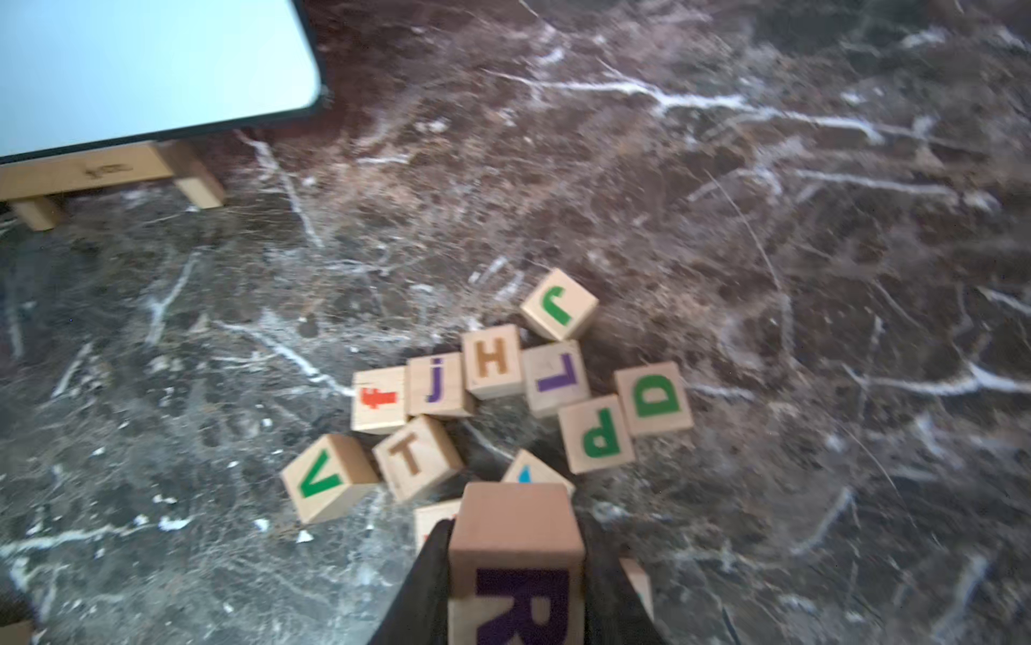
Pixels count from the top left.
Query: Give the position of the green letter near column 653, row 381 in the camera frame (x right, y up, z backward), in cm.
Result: (6.9, -2.3, -17.6)
